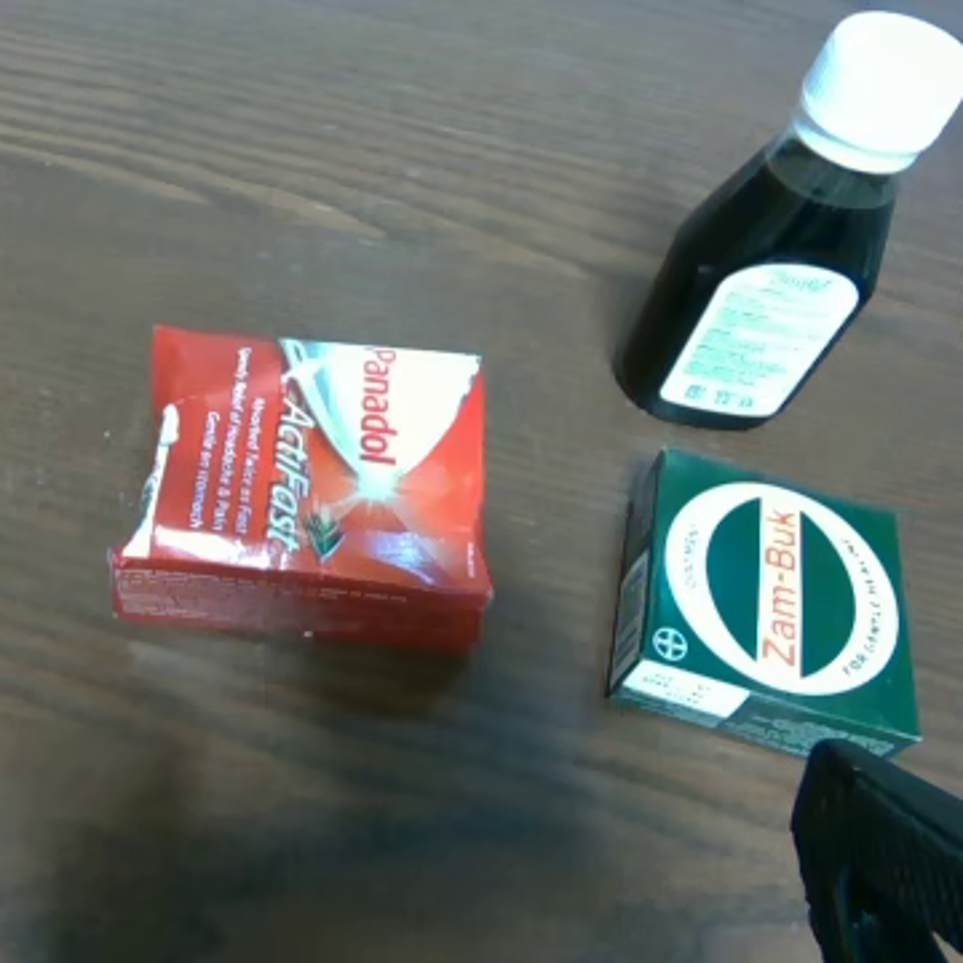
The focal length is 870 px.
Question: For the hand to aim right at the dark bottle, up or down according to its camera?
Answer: up

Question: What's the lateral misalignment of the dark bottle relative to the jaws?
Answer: 9.9 cm to the right

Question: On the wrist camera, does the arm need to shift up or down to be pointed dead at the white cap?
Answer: up

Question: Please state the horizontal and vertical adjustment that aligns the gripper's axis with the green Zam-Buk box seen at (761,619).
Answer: 9.1 cm to the right, 4.3 cm down

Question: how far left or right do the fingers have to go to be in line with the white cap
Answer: 10.9 cm to the right

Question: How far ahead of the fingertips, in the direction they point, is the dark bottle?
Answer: 14.3 cm

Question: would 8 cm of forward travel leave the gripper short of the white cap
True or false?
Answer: true

